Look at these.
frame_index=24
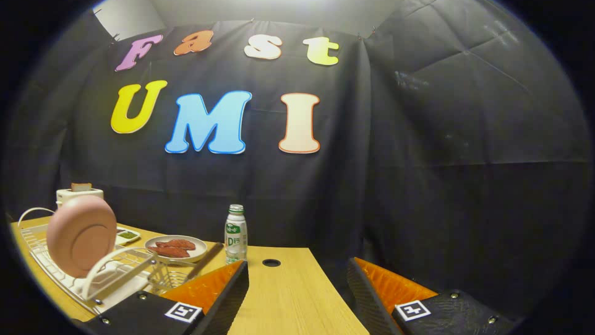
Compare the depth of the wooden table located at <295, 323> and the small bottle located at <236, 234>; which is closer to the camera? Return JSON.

{"estimate": "wooden table"}

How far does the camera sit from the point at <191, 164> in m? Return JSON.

{"estimate_m": 0.706}

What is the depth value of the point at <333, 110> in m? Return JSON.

{"estimate_m": 0.855}

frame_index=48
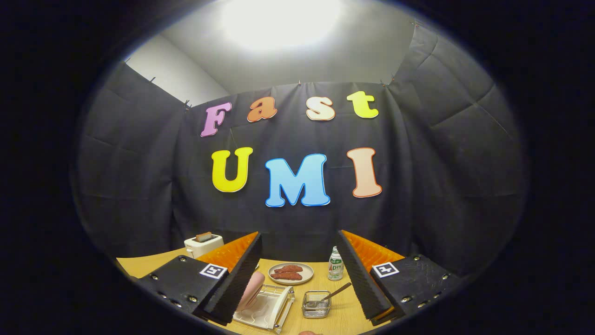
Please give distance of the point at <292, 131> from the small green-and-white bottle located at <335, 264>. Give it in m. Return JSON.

{"estimate_m": 0.833}

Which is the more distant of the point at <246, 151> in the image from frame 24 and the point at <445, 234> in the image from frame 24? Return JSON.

{"estimate": "point at <246, 151> in the image from frame 24"}

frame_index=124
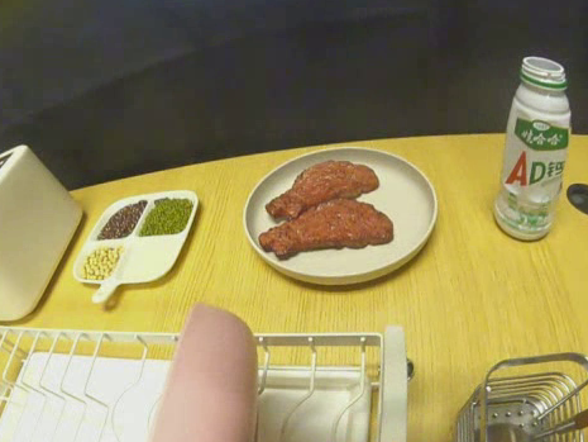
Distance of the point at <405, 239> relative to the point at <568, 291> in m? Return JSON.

{"estimate_m": 0.165}

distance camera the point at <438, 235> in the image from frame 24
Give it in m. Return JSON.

{"estimate_m": 0.433}

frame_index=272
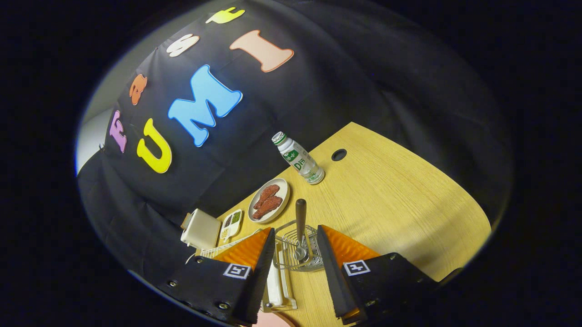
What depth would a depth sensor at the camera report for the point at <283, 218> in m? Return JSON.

{"estimate_m": 0.402}

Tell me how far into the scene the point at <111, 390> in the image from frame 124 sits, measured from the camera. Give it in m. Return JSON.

{"estimate_m": 0.313}

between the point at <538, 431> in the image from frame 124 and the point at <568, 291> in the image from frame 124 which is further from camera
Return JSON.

{"estimate": "point at <568, 291> in the image from frame 124"}

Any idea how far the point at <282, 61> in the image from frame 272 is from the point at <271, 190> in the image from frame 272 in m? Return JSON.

{"estimate_m": 0.592}

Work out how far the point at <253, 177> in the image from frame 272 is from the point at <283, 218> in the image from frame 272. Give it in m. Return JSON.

{"estimate_m": 0.343}

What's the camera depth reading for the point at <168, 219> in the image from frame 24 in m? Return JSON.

{"estimate_m": 0.645}

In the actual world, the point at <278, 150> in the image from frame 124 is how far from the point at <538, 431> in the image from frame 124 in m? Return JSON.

{"estimate_m": 0.509}

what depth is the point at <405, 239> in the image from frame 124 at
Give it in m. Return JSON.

{"estimate_m": 0.383}

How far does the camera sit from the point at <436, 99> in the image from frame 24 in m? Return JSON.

{"estimate_m": 0.487}

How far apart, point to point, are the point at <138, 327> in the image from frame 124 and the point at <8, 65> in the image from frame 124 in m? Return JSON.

{"estimate_m": 0.511}

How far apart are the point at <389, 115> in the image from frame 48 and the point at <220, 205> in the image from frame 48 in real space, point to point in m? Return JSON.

{"estimate_m": 1.284}

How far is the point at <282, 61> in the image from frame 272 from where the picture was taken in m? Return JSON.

{"estimate_m": 0.437}

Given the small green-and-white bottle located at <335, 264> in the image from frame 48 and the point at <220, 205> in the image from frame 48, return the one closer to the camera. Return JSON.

{"estimate": "small green-and-white bottle located at <335, 264> in the image from frame 48"}

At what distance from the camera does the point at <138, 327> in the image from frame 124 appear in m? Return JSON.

{"estimate_m": 0.376}

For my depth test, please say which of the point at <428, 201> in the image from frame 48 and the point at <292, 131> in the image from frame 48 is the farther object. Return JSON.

{"estimate": "point at <292, 131> in the image from frame 48"}

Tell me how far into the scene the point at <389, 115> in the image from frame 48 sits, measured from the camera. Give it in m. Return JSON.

{"estimate_m": 0.845}

